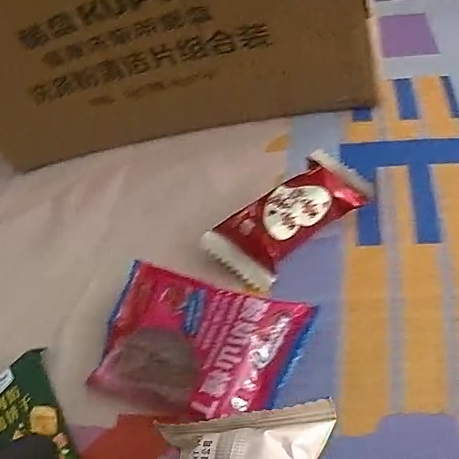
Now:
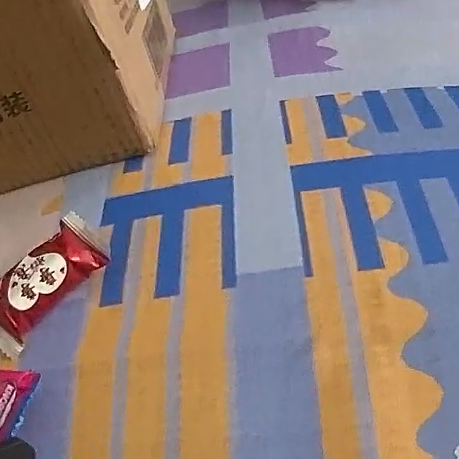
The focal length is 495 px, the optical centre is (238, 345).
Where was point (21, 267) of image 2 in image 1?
[276, 197]
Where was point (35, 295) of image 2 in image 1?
[295, 227]
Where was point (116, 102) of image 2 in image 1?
[360, 50]
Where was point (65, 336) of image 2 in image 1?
[325, 272]
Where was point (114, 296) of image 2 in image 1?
[372, 238]
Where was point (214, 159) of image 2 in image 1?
[445, 121]
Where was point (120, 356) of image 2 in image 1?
[389, 295]
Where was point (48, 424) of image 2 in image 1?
[313, 359]
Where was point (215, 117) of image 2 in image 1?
[436, 81]
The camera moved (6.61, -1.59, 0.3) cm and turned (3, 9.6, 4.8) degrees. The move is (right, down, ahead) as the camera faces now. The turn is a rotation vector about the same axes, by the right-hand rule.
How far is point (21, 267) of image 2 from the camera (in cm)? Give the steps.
In image 1: (276, 197)
Lens distortion: too large to triangulate
Depth: about 18.2 cm
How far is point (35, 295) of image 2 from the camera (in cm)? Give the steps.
In image 1: (295, 227)
Lens distortion: too large to triangulate
Depth: about 17.9 cm
